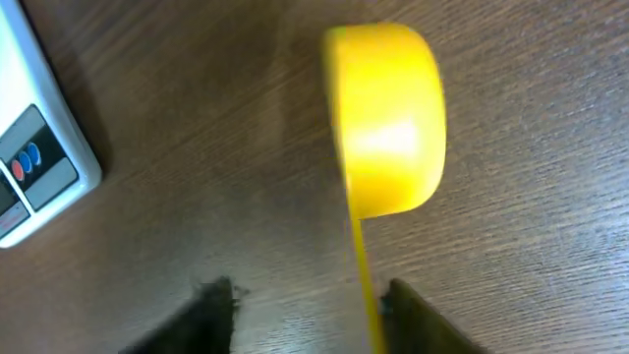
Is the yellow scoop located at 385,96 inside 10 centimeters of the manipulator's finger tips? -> yep
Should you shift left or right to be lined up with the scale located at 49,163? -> Hmm, left.
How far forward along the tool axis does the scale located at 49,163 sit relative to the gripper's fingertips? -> Approximately 4.9 inches.
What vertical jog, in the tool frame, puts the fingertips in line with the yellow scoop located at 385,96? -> You'd move 2.1 inches up.
